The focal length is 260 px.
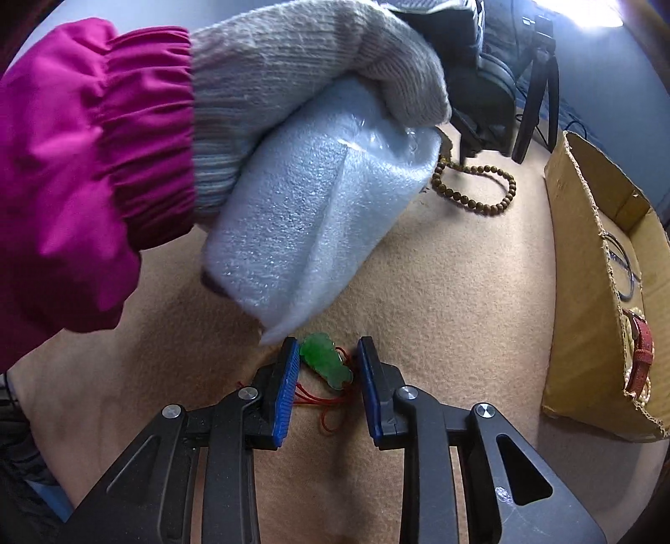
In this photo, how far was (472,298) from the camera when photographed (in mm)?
130

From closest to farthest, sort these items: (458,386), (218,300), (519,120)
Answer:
(458,386)
(218,300)
(519,120)

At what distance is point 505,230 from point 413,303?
100mm

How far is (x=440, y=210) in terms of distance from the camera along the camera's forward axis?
16.4 cm

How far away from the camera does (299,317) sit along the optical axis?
6.7 centimetres

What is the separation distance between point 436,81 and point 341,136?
0.041 meters

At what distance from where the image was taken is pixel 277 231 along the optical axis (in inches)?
2.32

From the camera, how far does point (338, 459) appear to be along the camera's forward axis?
0.314ft

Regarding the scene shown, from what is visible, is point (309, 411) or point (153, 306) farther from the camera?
point (153, 306)

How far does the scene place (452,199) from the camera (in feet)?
0.558

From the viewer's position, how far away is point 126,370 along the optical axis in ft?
0.388

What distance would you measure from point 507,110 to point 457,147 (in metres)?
0.139

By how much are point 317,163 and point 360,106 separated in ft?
0.092

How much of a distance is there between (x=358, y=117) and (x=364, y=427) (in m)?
0.122

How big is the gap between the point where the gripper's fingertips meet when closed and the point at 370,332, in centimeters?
2.2

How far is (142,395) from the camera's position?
0.364ft

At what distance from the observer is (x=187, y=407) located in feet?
0.357

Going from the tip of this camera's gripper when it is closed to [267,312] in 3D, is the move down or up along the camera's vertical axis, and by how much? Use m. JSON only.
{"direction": "up", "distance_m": 0.028}

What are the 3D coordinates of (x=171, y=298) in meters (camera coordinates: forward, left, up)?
(0.142, 0.101, -0.013)

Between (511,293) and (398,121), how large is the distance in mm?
121

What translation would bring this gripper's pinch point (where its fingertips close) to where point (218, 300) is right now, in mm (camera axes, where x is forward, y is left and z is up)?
(10, 66, 24)

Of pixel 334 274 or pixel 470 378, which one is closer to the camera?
pixel 334 274

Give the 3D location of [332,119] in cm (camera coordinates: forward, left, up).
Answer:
(6.4, -0.1, 4.5)

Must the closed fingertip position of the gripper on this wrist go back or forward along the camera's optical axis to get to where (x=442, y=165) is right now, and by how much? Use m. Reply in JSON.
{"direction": "forward", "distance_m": 0.052}

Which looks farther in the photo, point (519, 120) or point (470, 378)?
point (519, 120)

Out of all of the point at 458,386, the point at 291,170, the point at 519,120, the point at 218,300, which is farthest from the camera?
the point at 519,120

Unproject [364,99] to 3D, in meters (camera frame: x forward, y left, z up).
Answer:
(0.067, -0.011, 0.057)
